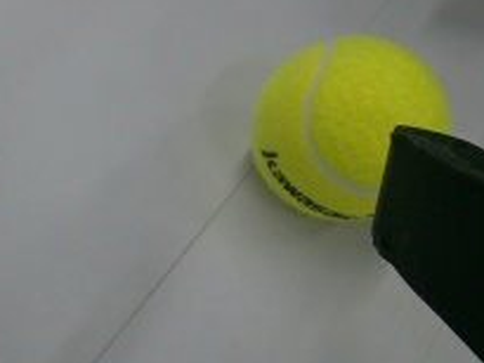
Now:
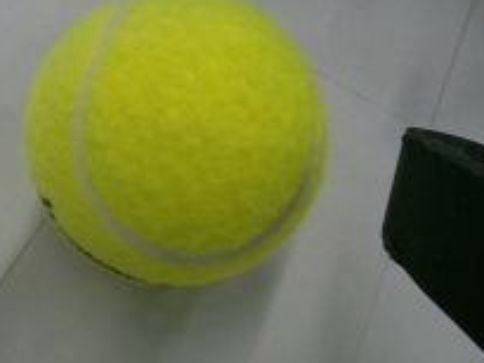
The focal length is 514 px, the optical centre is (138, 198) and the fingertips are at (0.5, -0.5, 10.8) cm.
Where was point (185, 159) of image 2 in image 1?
[373, 127]
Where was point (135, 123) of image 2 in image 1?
[346, 105]
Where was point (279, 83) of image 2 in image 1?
[427, 91]
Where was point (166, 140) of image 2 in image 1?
[363, 115]
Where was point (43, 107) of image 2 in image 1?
[281, 96]
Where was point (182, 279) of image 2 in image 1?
[353, 206]
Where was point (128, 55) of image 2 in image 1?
[341, 69]
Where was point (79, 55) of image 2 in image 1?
[306, 69]
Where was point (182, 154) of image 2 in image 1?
[372, 124]
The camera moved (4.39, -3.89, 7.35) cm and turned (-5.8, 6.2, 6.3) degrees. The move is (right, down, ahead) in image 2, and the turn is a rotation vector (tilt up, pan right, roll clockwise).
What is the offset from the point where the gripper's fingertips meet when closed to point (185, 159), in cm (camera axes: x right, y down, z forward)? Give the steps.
In image 1: (373, 127)
Lens distortion: small
Without the rotation = (373, 127) rotated by (5.8, -6.2, -6.3) degrees = (301, 55)
Disparity in x = 301 - 185 = 116 px
Pixels from centre = 301 - 138 = 163 px
Depth = (focal length * move right - pixels from centre * move ahead) / disparity = (514 * 4.39 - 163 * 7.35) / 116 = (2256.46 - 1198.05) / 116 = 1058.41 / 116 = 9.1 cm
Right of the camera = (x - centre x) * depth / focal length = (185 - 138) * 9.1 / 514 = 0.8 cm
Down from the camera = (y - centre y) * depth / focal length = (159 - 198) * 9.1 / 514 = -0.7 cm
Offset = (right, down, depth) - fingertips = (0.8, -0.7, 9.1) - (0.5, -0.5, 10.8) = (0.3, -0.2, -1.7) cm
Would closing now pinch that exact spot? yes
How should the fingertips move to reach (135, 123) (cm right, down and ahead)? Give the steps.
In image 1: (346, 105)
Lens distortion: small
Without the rotation = (346, 105) rotated by (5.8, -6.2, -6.3) degrees = (274, 35)
Disparity in x = 274 - 135 = 139 px
Pixels from centre = 274 - 138 = 136 px
Depth = (focal length * move right - pixels from centre * move ahead) / disparity = (514 * 4.39 - 136 * 7.35) / 139 = (2256.46 - 999.6) / 139 = 1256.86 / 139 = 9.0 cm
Right of the camera = (x - centre x) * depth / focal length = (135 - 138) * 9.0 / 514 = -0.1 cm
Down from the camera = (y - centre y) * depth / focal length = (123 - 198) * 9.0 / 514 = -1.3 cm
Offset = (right, down, depth) - fingertips = (-0.1, -1.3, 9.0) - (0.5, -0.5, 10.8) = (-0.6, -0.8, -1.8) cm
Would closing now pinch that exact spot? maybe
